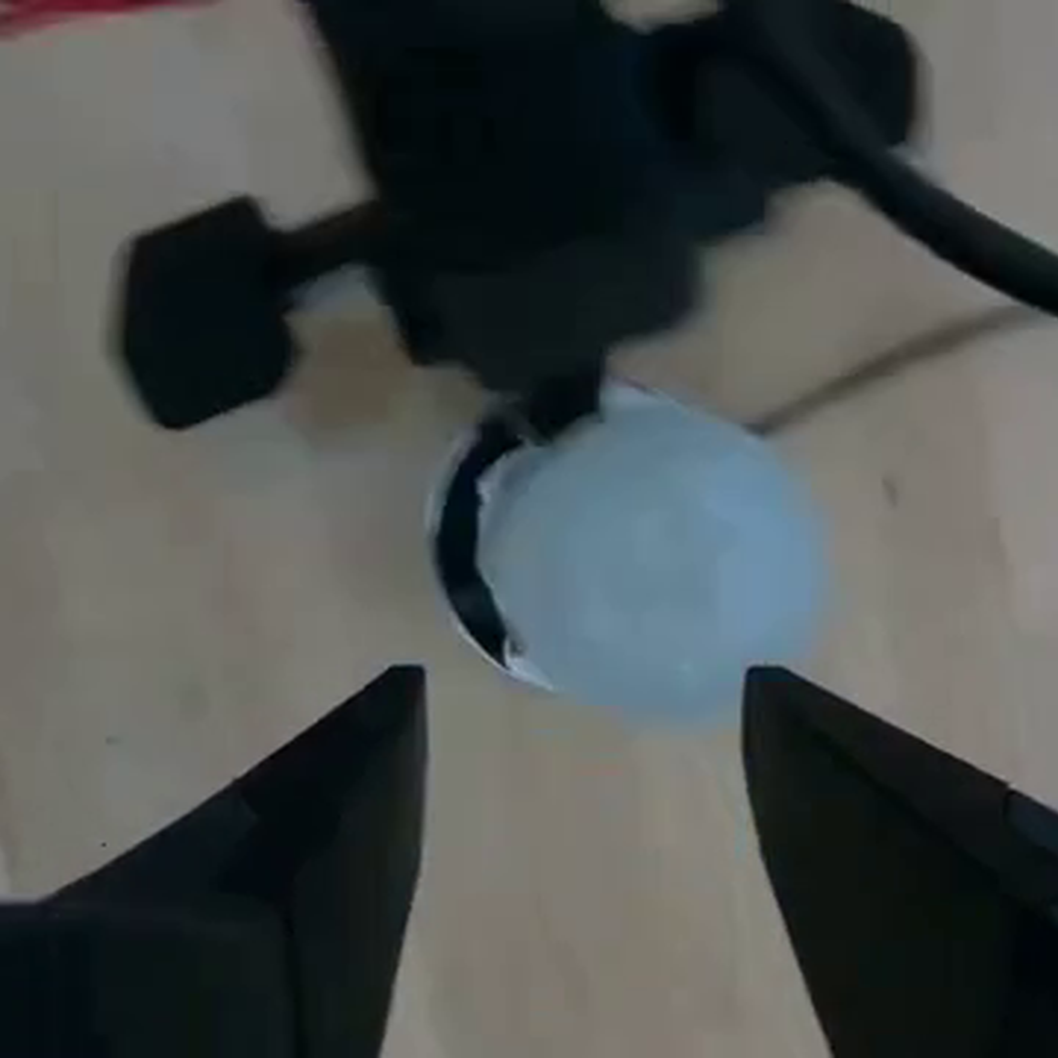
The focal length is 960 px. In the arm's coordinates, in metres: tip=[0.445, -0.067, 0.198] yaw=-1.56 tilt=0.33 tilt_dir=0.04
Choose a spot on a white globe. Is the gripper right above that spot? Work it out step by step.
White globe: at (653, 527)
Spot straight below the gripper: (550, 626)
Offset right in the picture ≈ 0.018 m
Offset up in the picture ≈ 0.019 m
Picture right, in the arm's axes = (cos(yaw), sin(yaw)) = (cos(-1.56), sin(-1.56)) = (0.011, -1.000)
Picture up, in the arm's axes = (-sin(yaw), cos(yaw)) = (1.000, 0.011)
Move = offset right × picture right + offset up × picture up = 0.018 × (0.011, -1.000) + 0.019 × (1.000, 0.011) = (0.019, -0.018) m
New position = tip + move = (0.445, -0.067) + (0.019, -0.018) = (0.464, -0.085) m
Distance to move = √(0.019² + (-0.018)²) = 0.026 m
Lined up (within 0.02 m)? 0.026 ≥ 0.02, so no
